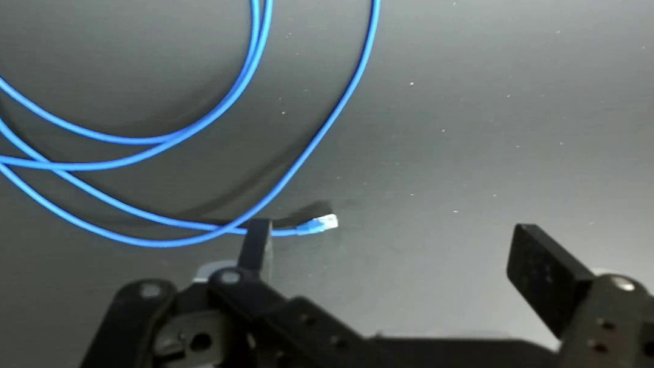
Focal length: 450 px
**What depth does the camera see the spot at (463, 100) at, in metres? Format: JSON**
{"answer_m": 0.432}

**I need to know if the spot at (326, 75) is closer than 0.2 metres to the camera. Format: JSON**
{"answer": false}

**Assess if the spot at (643, 7) is at a larger distance from the camera than the spot at (95, 355). Format: JSON**
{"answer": true}

**depth of the spot at (485, 101)
Answer in metres. Format: JSON**
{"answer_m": 0.437}

**Depth reading at the spot at (579, 139), in metres? Format: JSON**
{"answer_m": 0.477}

**Depth of the spot at (436, 182) from the viewer, in metres? Format: JSON**
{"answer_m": 0.462}

